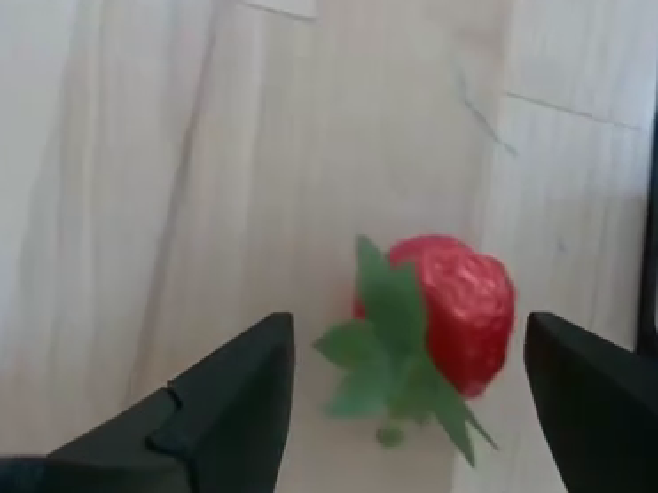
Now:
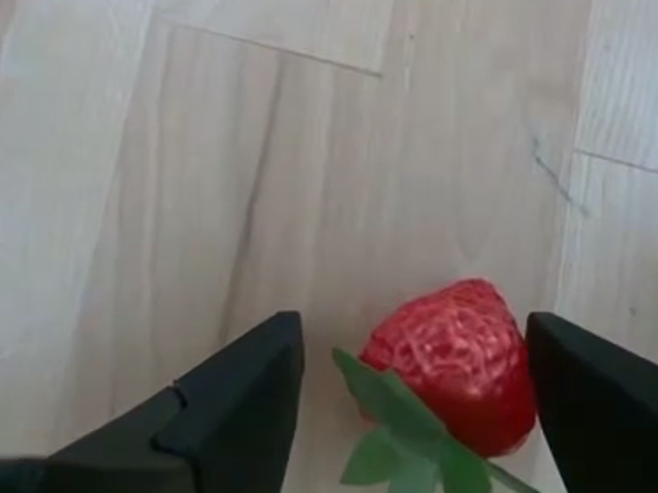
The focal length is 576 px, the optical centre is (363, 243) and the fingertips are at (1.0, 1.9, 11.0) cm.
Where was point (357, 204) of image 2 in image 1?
[290, 143]
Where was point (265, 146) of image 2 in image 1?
[200, 88]
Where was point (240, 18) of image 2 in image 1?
out of view
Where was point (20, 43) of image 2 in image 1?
out of view
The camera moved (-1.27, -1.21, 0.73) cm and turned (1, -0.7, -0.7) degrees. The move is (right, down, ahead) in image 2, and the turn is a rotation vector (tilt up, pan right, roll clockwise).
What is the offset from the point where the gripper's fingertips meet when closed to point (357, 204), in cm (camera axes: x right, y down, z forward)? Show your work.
In image 1: (290, 143)
Lens distortion: small
With the camera's turn undone = (290, 143) rotated by (-1, 0.7, 0.7) degrees = (298, 153)
Parallax in x = 298 - 357 = -59 px
Pixels from centre = 298 - 363 = -65 px
Depth = (focal length * move right - pixels from centre * move ahead) / parallax = (576 * (-1.27) - (-65) * 0.73) / (-59) = (-731.52 - (-47.45)) / (-59) = -684.07 / (-59) = 11.6 cm
Right of the camera = (x - centre x) * depth / focal length = (357 - 363) * 11.6 / 576 = -0.1 cm
Down from the camera = (y - centre y) * depth / focal length = (204 - 243) * 11.6 / 576 = -0.8 cm
Offset = (right, down, depth) - fingertips = (-0.1, -0.8, 11.6) - (1.0, 1.9, 11.0) = (-1.1, -2.7, 0.6) cm
Would the fingertips close on that exact spot? no
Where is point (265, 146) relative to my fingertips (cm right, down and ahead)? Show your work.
In image 1: (200, 88)
Lens distortion: small
With the camera's turn undone = (200, 88) rotated by (-1, 0.7, 0.7) degrees = (210, 97)
Parallax in x = 210 - 265 = -55 px
Pixels from centre = 210 - 363 = -153 px
Depth = (focal length * move right - pixels from centre * move ahead) / parallax = (576 * (-1.27) - (-153) * 0.73) / (-55) = (-731.52 - (-111.69)) / (-55) = -619.83 / (-55) = 11.3 cm
Right of the camera = (x - centre x) * depth / focal length = (265 - 363) * 11.3 / 576 = -1.9 cm
Down from the camera = (y - centre y) * depth / focal length = (146 - 243) * 11.3 / 576 = -1.9 cm
Offset = (right, down, depth) - fingertips = (-1.9, -1.9, 11.3) - (1.0, 1.9, 11.0) = (-2.9, -3.8, 0.3) cm
Would the fingertips close on that exact spot? no
